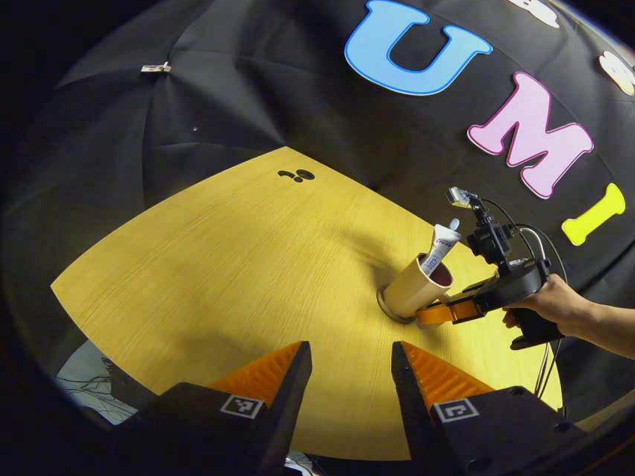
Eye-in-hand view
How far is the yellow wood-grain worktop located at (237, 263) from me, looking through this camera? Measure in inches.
About 14.0 inches.
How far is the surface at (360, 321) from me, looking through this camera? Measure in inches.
About 13.8 inches.
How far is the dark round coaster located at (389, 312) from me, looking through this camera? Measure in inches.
About 14.8 inches.
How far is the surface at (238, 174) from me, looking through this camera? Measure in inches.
About 21.3 inches.
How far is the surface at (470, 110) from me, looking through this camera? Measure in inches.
About 17.3 inches.
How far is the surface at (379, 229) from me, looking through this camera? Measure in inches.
About 22.8 inches.
